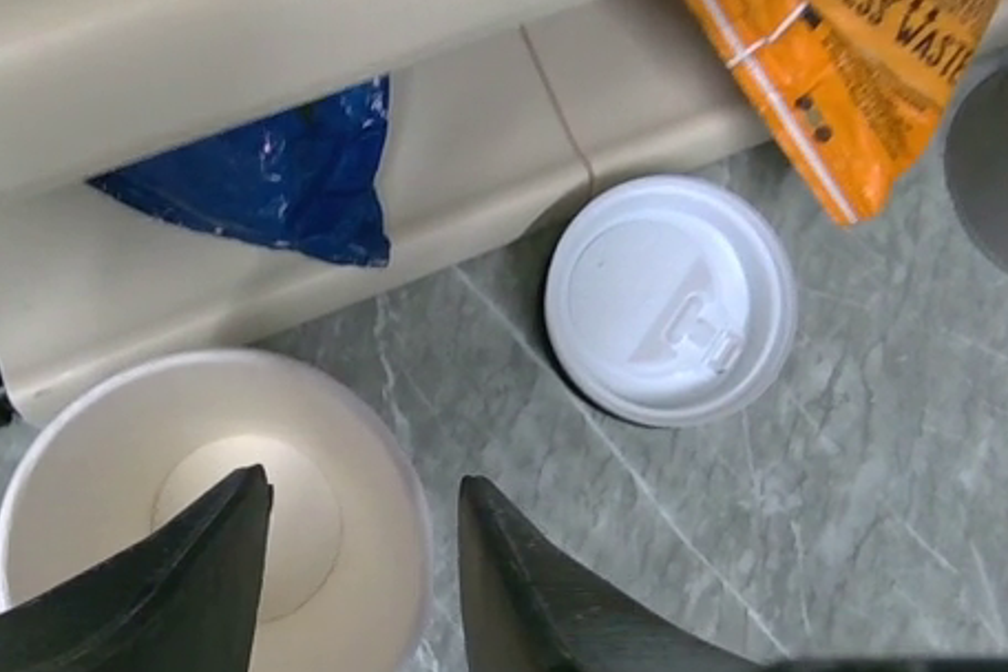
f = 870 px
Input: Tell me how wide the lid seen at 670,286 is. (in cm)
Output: 9
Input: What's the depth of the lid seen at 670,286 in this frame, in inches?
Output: 13
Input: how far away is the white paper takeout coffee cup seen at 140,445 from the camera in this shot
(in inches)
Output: 8
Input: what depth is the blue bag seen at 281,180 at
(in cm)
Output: 28
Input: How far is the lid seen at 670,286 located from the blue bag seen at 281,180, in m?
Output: 0.15
